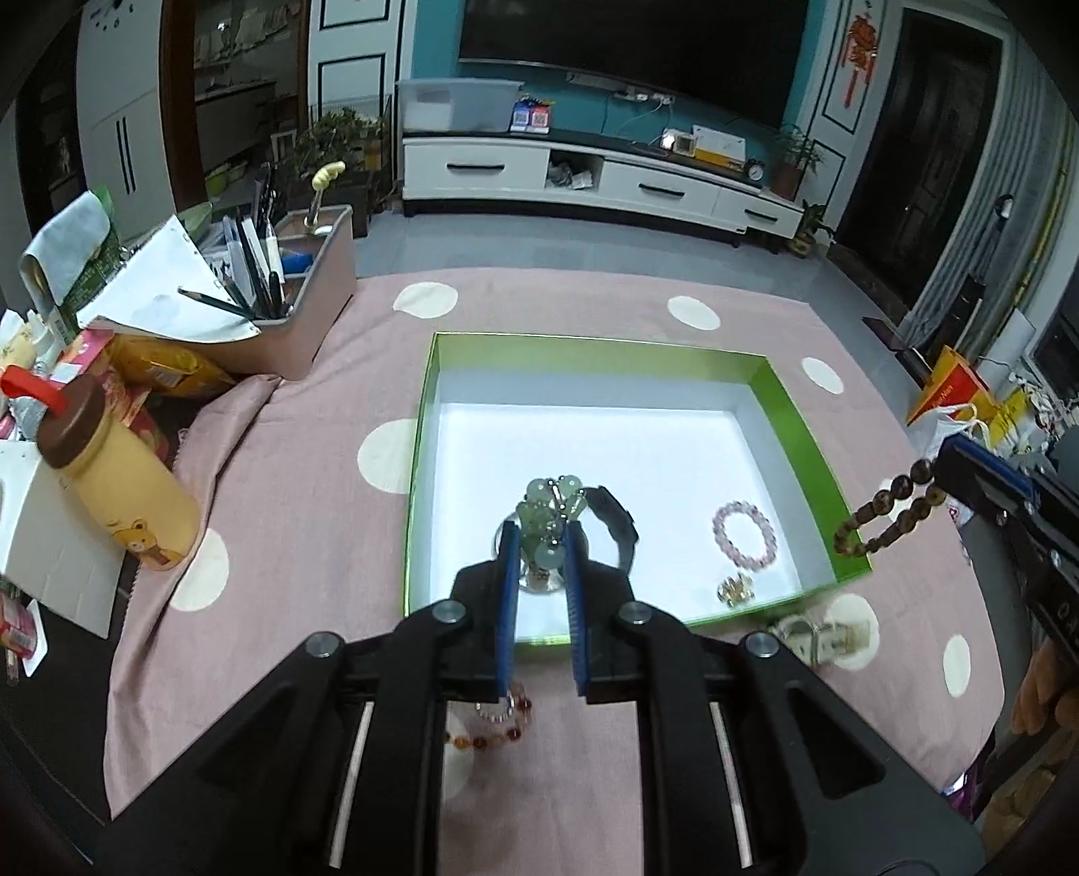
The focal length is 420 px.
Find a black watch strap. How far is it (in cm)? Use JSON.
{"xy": [618, 523], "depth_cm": 26.8}
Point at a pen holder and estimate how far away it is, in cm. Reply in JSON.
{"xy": [317, 284], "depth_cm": 32.7}
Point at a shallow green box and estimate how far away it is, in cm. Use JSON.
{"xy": [796, 418], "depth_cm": 28.0}
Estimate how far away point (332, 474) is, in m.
0.276
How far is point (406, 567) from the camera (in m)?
0.171
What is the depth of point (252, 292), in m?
0.292
